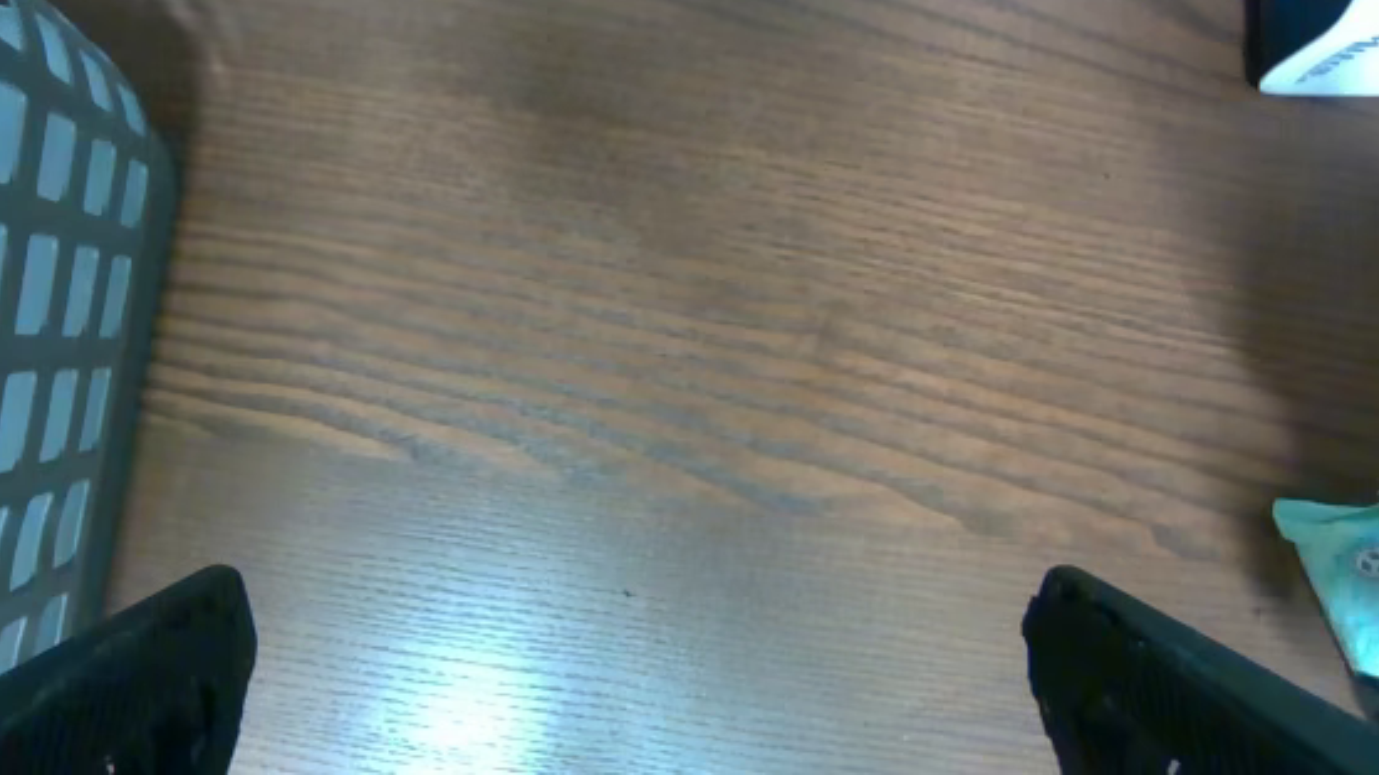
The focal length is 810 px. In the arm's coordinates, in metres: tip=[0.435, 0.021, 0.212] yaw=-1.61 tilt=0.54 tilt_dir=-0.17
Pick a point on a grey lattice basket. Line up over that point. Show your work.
Grey lattice basket: pixel (1, 167)
Spot straight below the gripper: (584, 463)
Offset right in the image ≈ -0.142 m
Offset up in the image ≈ 0.078 m
Image right, in the arm's axes = (cos(yaw), sin(yaw)) = (cos(-1.61), sin(-1.61)) = (-0.039, -0.999)
Image up, in the arm's axes = (-sin(yaw), cos(yaw)) = (0.999, -0.039)
Move = offset right × image right + offset up × image up = -0.142 × (-0.039, -0.999) + 0.078 × (0.999, -0.039) = (0.083, 0.139) m
Target = tip + move = (0.435, 0.021) + (0.083, 0.139) = (0.518, 0.160) m
Length of the move = √(0.083² + 0.139²) = 0.162 m
Lined up before moving (within 0.02 m)? 0.162 ≥ 0.02, so no
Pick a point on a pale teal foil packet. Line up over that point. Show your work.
Pale teal foil packet: pixel (1355, 541)
Spot straight below the gripper: (584, 463)
Offset right in the image ≈ 0.288 m
Offset up in the image ≈ -0.025 m
Image right, in the arm's axes = (cos(yaw), sin(yaw)) = (cos(-1.61), sin(-1.61)) = (-0.039, -0.999)
Image up, in the arm's axes = (-sin(yaw), cos(yaw)) = (0.999, -0.039)
Move = offset right × image right + offset up × image up = 0.288 × (-0.039, -0.999) + (-0.025) × (0.999, -0.039) = (-0.036, -0.287) m
Target = tip + move = (0.435, 0.021) + (-0.036, -0.287) = (0.399, -0.266) m
Length of the move = √((-0.036)² + (-0.287)²) = 0.289 m
Lined up before moving (within 0.02 m)? 0.289 ≥ 0.02, so no
